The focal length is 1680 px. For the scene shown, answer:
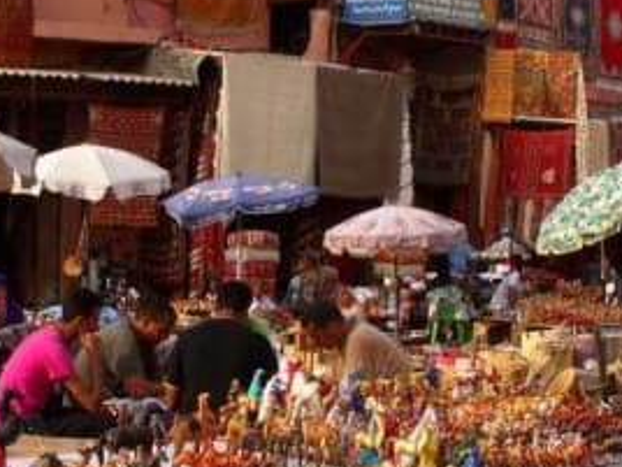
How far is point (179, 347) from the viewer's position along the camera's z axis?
8.56m

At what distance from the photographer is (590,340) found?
12.9 m

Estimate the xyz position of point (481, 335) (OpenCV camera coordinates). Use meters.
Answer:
(1.58, 0.95, 15.54)

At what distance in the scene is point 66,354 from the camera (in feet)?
26.6

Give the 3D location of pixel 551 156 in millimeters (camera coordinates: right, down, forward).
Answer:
(2884, -921, 20114)

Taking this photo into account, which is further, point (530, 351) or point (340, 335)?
point (530, 351)

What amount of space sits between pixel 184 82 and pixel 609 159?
233 inches

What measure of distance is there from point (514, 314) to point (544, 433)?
358 inches

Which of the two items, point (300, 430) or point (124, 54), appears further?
point (124, 54)

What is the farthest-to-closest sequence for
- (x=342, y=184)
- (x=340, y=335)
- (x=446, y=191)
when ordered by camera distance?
(x=446, y=191) > (x=342, y=184) > (x=340, y=335)

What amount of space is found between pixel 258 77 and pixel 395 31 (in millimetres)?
3625

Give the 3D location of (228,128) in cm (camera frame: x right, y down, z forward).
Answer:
(-80, -102, 1647)

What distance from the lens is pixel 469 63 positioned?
68.3ft

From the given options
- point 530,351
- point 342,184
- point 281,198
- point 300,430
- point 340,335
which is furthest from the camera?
point 342,184

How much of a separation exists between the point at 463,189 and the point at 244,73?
4960 mm

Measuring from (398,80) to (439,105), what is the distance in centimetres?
309

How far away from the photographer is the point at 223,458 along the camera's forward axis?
6.66m

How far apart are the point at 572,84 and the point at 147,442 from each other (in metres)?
14.5

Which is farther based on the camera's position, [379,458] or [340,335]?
[340,335]

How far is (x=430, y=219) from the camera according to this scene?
49.0ft

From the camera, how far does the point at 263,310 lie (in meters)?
14.5

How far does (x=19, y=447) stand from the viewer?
7557mm

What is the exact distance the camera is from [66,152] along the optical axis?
13.8 metres
